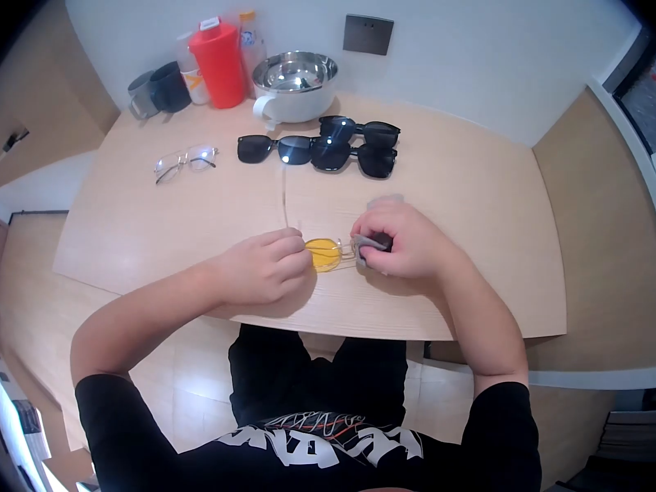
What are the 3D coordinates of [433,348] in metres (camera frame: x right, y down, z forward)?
(0.465, 0.446, 0.979)

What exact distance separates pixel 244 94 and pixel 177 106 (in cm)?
17.2

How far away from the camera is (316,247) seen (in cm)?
36.1

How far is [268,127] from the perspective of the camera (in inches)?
16.62

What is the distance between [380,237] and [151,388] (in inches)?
56.30

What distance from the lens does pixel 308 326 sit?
330 mm

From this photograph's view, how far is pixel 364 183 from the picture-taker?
1.339 ft

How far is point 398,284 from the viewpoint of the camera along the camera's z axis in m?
0.359

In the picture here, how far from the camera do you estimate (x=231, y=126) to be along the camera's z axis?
42.9cm

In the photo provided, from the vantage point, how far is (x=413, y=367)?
3.281 ft

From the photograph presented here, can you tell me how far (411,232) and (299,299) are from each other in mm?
160

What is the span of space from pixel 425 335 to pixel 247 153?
0.413 m

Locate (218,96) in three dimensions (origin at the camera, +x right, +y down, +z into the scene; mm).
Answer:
(-237, -328, 442)

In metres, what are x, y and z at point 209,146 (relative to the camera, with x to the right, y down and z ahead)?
(-0.220, -0.189, 0.410)

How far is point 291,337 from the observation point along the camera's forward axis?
2.124ft

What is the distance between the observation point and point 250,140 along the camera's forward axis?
412mm

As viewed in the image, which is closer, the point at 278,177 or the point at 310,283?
the point at 310,283

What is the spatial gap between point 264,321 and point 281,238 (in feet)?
0.411

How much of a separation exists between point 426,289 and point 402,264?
0.361 ft
